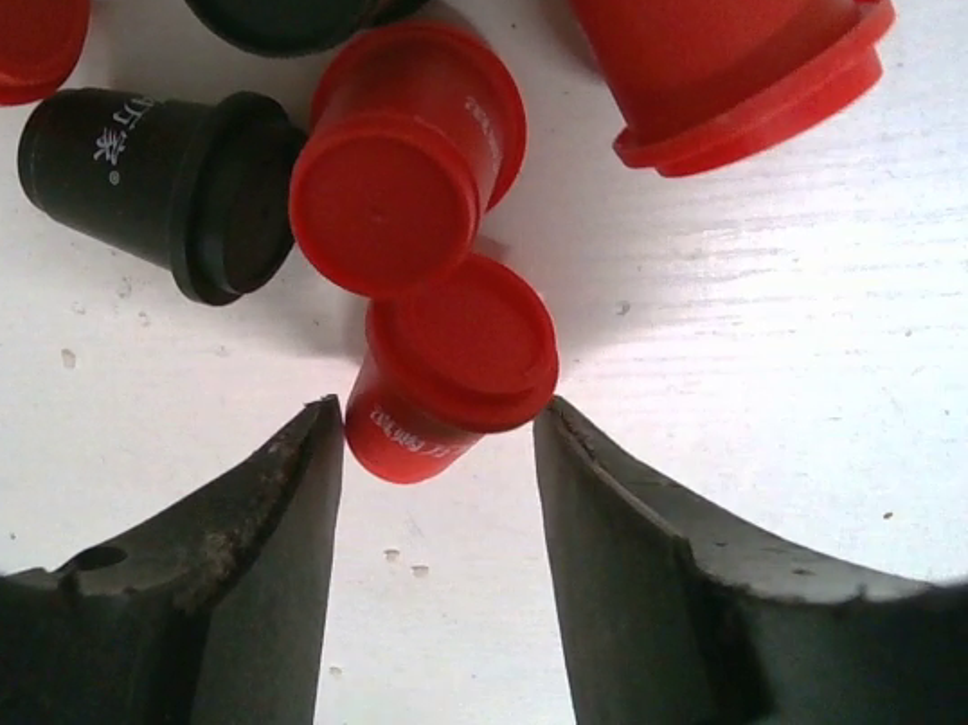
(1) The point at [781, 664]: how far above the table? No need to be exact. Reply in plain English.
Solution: Its height is 4 inches.
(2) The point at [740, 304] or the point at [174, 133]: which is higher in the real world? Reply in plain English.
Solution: It's the point at [174, 133].
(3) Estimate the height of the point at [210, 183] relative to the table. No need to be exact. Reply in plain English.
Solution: Its height is 1 inch.
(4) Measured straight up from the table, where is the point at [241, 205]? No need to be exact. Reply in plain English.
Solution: It's 1 inch up.
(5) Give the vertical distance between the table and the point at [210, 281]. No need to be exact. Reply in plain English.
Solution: Its height is 1 inch.
